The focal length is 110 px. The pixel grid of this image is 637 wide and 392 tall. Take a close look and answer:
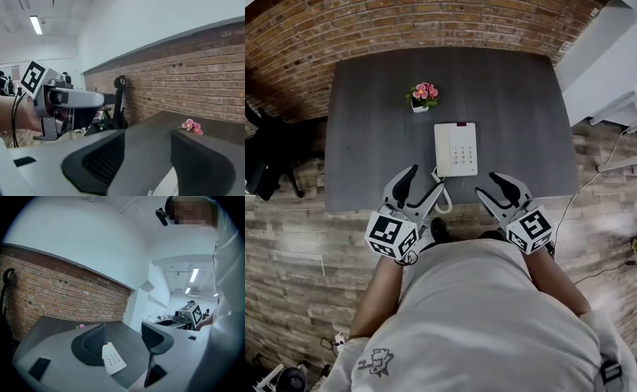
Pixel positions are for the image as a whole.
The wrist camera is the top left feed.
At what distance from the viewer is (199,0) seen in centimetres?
37.3

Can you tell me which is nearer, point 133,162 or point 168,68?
point 133,162

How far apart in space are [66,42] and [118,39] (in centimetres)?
371.1

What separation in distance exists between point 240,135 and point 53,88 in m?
0.811

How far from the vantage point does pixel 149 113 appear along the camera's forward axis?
1.279 m

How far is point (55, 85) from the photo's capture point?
196mm

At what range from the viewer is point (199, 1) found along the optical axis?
0.374 metres

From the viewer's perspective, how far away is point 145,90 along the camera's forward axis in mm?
1244

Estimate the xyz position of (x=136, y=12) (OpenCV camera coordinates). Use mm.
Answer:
(109, -869, 879)

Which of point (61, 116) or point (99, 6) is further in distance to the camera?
point (99, 6)

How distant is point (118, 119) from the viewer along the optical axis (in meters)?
1.438

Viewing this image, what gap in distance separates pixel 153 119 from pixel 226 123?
0.575 metres

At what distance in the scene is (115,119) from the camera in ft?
4.663

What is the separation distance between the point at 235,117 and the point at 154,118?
24.91 inches

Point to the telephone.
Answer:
[166, 187]

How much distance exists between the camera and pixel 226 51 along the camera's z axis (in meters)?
0.439

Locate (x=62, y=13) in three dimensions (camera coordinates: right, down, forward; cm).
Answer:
(-182.0, -222.5, 234.4)

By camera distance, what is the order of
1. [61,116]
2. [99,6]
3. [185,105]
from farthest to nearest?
[99,6] > [185,105] > [61,116]
